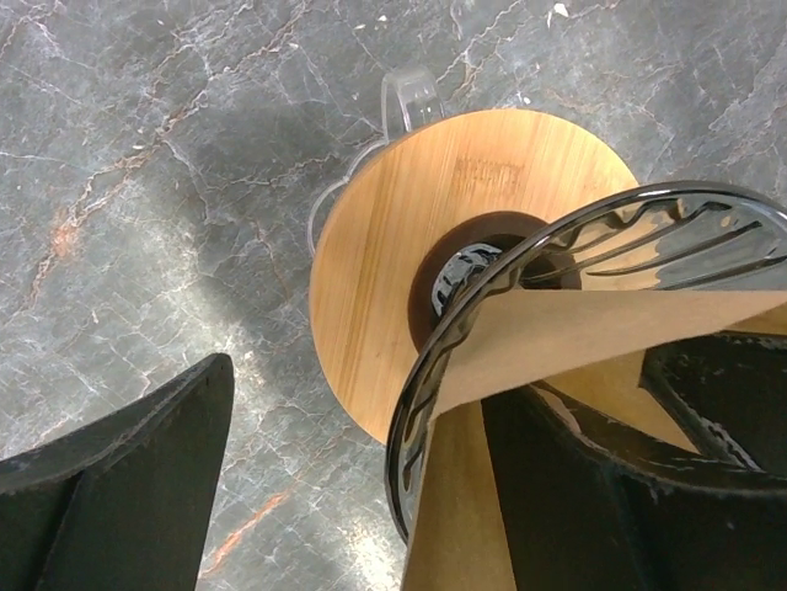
Query: how far do the fingers have to go forward to get to the round wooden collar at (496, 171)
[mm]
Result: 51 mm
Query: The gripper must shift which way to line up with the round wooden collar, left or right?
Result: right
